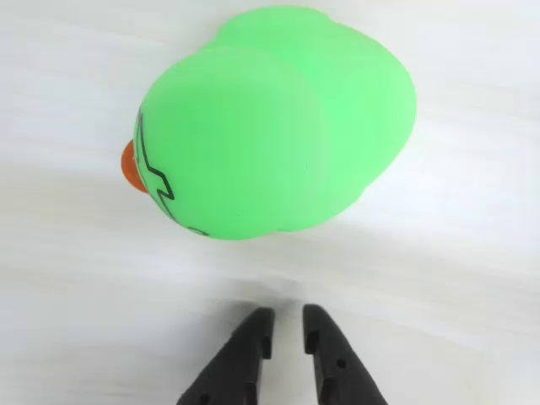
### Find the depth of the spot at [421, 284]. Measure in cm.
~11.7 centimeters.

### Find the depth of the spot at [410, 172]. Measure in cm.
~11.7 centimeters.

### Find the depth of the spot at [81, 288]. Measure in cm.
~11.4 centimeters.

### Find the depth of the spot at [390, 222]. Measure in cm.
~11.6 centimeters.

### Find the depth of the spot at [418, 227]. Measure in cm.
~11.7 centimeters.

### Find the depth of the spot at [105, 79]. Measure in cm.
~11.4 centimeters.

